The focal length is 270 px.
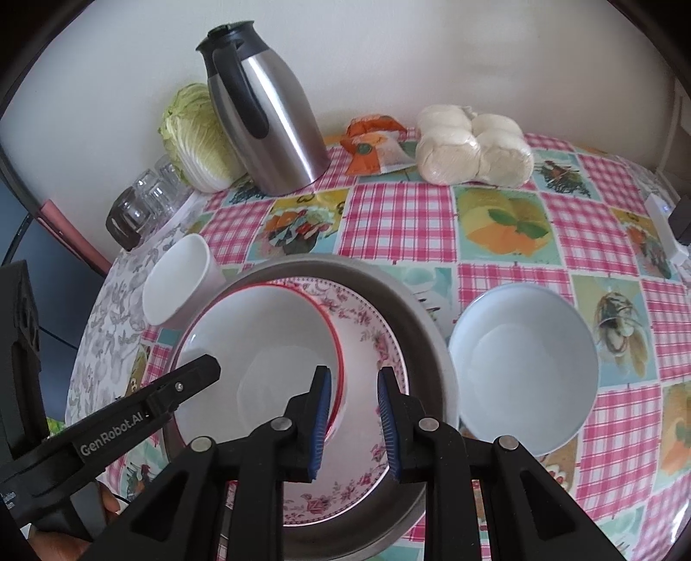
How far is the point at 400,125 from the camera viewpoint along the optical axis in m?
0.331

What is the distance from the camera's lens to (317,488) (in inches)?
5.55

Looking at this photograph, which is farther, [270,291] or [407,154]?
[407,154]

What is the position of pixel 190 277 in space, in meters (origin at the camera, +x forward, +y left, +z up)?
(0.308, 0.214, 0.036)

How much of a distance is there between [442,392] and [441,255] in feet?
0.501

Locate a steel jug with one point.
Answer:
[268, 117]

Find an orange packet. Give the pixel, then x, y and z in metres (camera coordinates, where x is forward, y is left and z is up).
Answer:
(372, 145), at (0.296, -0.028, 0.204)

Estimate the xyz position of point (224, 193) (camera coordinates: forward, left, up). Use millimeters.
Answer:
(420, 232, 204)

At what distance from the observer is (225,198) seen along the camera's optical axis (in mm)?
411

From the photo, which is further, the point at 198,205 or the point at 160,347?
the point at 198,205

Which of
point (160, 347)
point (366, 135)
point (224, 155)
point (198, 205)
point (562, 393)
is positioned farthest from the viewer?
point (198, 205)

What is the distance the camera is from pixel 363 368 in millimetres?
176

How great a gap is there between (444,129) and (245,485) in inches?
12.94

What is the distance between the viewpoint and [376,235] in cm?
27.5

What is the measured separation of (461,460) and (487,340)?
0.131 m

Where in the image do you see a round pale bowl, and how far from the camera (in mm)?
(525, 363), 158 mm

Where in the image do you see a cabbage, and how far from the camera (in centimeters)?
[194, 134], 29.0 centimeters

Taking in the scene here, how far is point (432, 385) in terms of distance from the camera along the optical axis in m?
0.141

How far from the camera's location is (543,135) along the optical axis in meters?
0.305

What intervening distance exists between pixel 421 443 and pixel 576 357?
5.85 inches

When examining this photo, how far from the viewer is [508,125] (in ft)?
0.742
